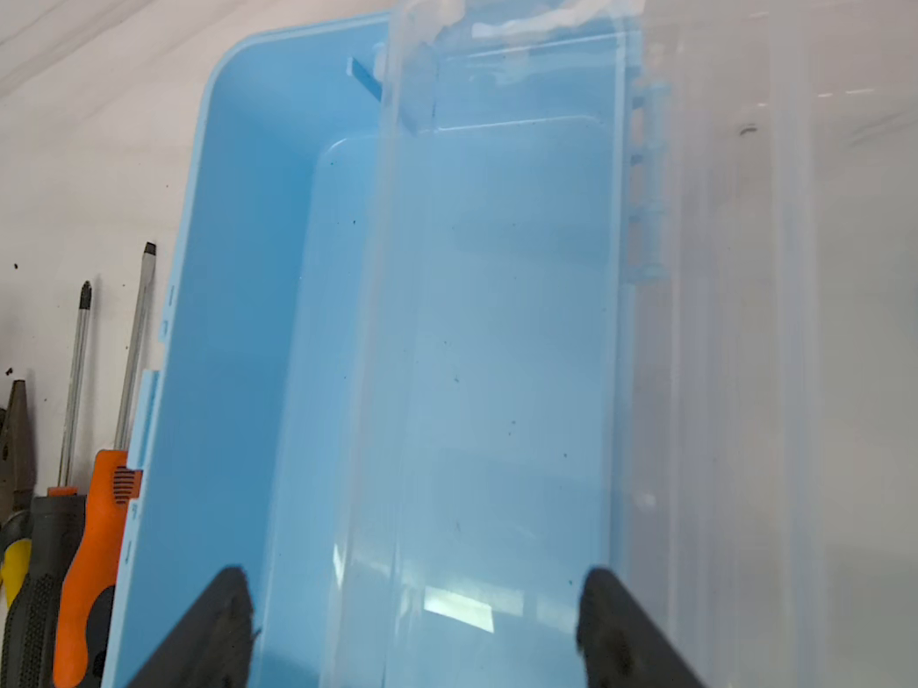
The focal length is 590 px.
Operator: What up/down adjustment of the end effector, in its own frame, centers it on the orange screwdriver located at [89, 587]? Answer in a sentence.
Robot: Move 14.2 cm down.
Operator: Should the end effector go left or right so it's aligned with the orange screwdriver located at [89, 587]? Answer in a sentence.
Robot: That's left.
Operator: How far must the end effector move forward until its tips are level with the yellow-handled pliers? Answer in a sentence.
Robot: I'd say 14.4 cm.
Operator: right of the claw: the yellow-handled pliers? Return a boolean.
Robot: false
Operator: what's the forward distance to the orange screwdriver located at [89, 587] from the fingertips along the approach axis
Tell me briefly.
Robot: Roughly 11.0 cm ahead of the tips.
